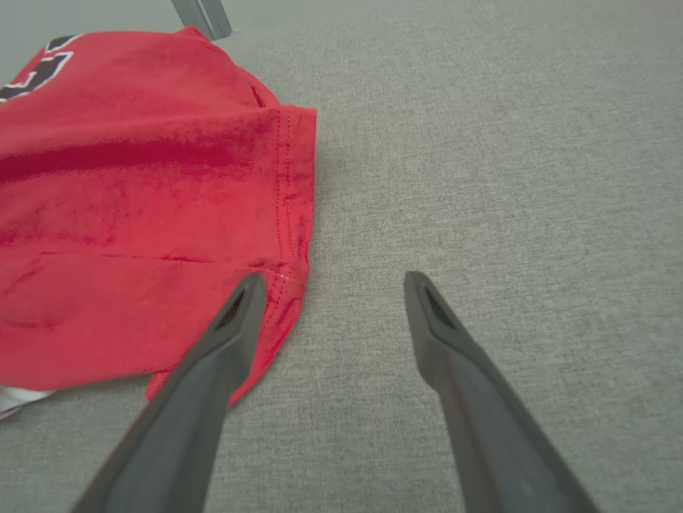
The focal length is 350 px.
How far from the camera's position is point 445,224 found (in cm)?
17.2

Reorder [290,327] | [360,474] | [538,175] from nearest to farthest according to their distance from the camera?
[360,474] < [290,327] < [538,175]

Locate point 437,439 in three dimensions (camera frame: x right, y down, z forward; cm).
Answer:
(3.6, 6.8, 13.2)

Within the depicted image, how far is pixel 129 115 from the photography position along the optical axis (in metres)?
0.159

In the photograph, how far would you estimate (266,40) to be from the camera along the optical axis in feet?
0.984

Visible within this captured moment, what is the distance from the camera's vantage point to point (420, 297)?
0.096 m

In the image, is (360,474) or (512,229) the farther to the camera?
(512,229)

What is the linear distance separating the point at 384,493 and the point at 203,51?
0.231 meters

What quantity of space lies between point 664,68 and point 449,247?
0.184 m

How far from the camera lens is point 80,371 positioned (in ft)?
0.437

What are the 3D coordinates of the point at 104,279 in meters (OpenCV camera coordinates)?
(-0.097, 0.010, 0.138)

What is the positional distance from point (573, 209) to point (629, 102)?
8.8 centimetres

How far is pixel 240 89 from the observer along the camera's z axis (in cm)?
19.7

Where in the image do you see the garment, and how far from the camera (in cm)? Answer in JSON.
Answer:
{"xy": [78, 213], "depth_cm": 14.8}

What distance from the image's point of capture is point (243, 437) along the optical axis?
13.9cm

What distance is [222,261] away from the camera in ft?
0.478

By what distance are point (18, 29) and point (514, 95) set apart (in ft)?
2.655

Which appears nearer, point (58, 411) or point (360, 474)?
point (360, 474)
